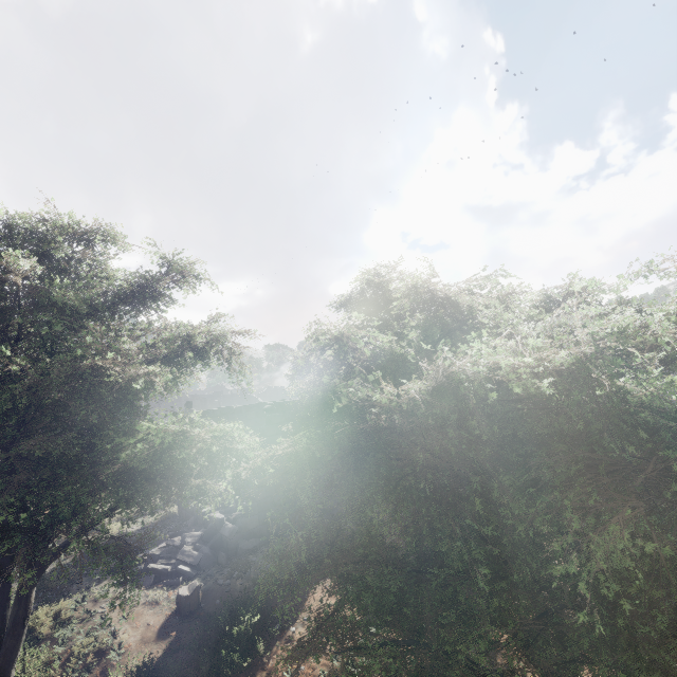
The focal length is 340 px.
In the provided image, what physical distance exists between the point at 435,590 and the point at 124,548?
502 centimetres

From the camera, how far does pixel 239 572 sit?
9.88 m

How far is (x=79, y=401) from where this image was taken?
494cm

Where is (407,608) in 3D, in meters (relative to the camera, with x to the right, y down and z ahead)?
(0.91, 3.56, 4.46)

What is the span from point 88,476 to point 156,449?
1419 millimetres

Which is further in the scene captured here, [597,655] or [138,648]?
[138,648]

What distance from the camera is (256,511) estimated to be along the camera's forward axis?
38.1 feet

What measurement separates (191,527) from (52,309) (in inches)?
405

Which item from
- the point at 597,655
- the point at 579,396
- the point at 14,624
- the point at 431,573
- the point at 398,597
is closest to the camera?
the point at 579,396

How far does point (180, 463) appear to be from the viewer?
541 centimetres

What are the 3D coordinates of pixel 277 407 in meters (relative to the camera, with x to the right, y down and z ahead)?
(-2.34, 2.66, 13.02)

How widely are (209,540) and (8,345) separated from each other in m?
8.59

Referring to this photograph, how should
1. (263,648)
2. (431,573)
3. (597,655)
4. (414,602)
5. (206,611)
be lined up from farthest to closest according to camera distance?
(206,611)
(263,648)
(431,573)
(414,602)
(597,655)

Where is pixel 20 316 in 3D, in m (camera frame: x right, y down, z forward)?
(-5.76, -0.39, 6.13)

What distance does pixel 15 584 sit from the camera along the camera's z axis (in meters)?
9.82

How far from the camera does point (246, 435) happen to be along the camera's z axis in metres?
5.70

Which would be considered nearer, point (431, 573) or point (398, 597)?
point (398, 597)

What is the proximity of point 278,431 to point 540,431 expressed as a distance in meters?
11.3

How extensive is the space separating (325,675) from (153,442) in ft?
19.0

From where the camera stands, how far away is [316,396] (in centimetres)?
779

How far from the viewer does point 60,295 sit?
5.93 meters

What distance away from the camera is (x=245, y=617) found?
739 centimetres

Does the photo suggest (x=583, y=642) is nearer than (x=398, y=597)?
Yes
